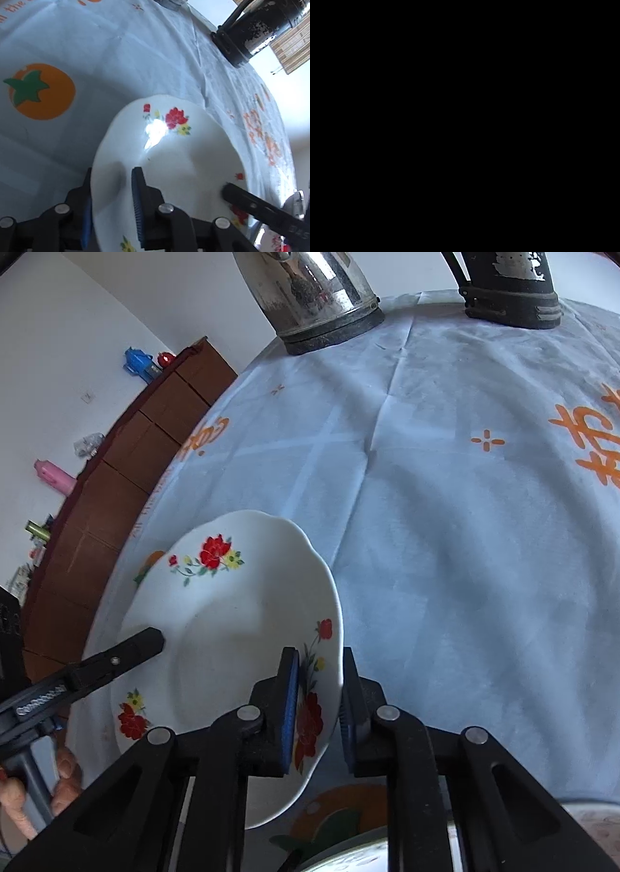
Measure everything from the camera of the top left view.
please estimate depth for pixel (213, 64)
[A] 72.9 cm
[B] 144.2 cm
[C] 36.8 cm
C
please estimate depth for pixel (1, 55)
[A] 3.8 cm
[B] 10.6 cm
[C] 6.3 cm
B
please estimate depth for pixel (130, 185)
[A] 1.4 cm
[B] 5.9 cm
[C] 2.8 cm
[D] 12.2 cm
D
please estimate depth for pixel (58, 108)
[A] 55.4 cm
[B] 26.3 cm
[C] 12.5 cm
C
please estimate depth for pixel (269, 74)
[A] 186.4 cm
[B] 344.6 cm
A
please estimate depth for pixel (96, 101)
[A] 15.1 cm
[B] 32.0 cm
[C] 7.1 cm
A
